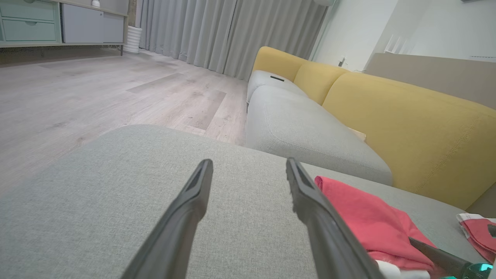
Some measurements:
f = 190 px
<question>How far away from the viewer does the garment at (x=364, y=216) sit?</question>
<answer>Around 0.278 metres.</answer>
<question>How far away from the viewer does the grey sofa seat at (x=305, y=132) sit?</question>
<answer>Around 0.744 metres.</answer>
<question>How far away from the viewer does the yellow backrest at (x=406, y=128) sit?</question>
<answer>Around 0.790 metres.</answer>
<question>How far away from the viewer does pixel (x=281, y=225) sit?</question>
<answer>Around 0.262 metres.</answer>
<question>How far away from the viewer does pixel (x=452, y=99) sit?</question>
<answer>Around 0.692 metres.</answer>
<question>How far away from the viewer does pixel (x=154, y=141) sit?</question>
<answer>Around 0.375 metres.</answer>
